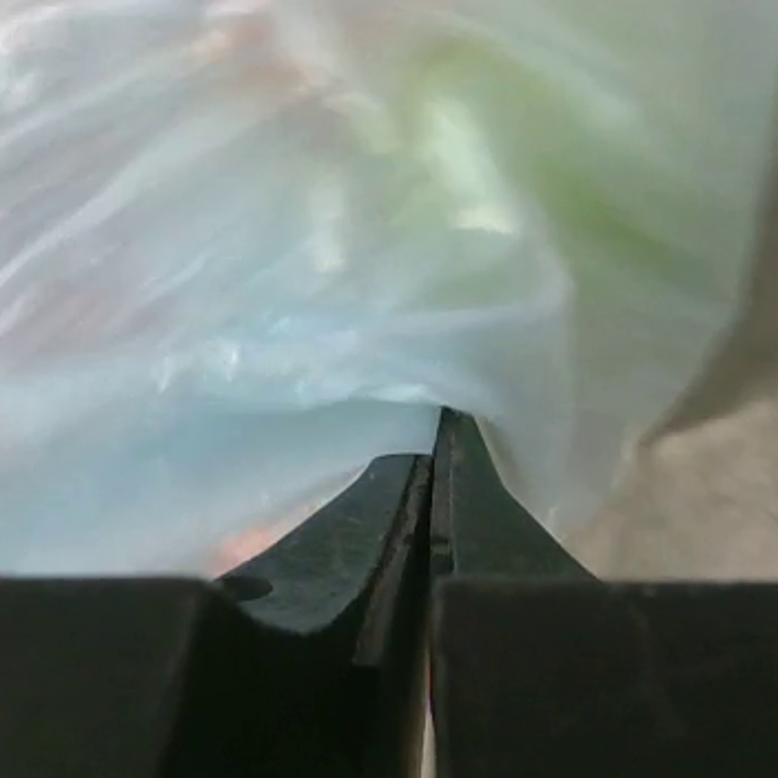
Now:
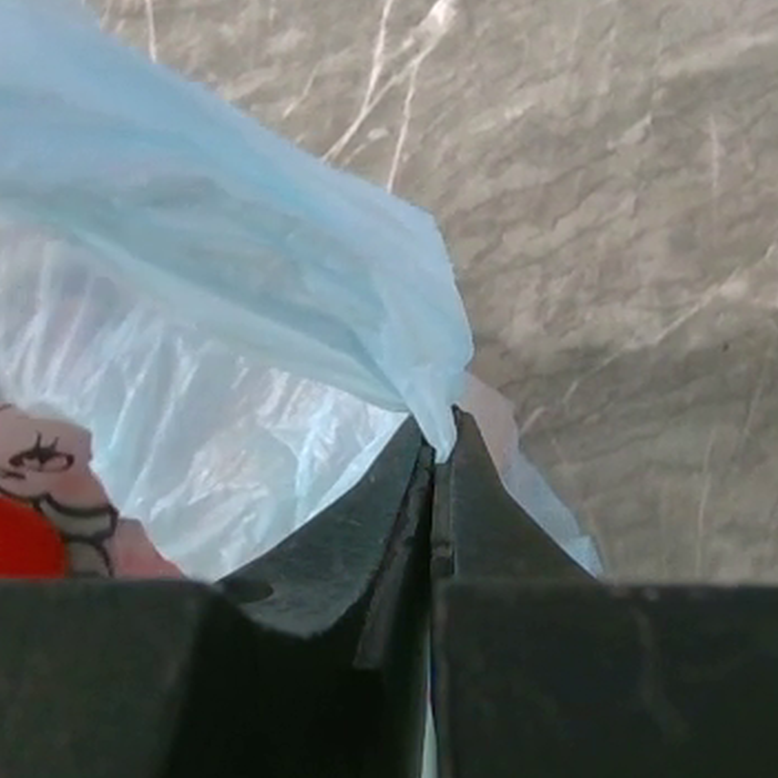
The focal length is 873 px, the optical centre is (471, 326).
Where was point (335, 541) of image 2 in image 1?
on the gripper
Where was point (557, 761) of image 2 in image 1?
on the gripper
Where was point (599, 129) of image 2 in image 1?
out of view
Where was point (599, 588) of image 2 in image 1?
on the gripper
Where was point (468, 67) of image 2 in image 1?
out of view
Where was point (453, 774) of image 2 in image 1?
on the gripper
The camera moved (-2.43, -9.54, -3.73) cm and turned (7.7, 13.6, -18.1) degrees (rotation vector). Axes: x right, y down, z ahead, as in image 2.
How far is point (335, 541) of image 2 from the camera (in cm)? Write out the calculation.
In image 1: it moves with the camera, so can't triangulate
Depth by eye ≈ 9.0 cm
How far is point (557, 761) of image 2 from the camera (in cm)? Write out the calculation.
In image 1: it moves with the camera, so can't triangulate
Depth by eye ≈ 3.0 cm
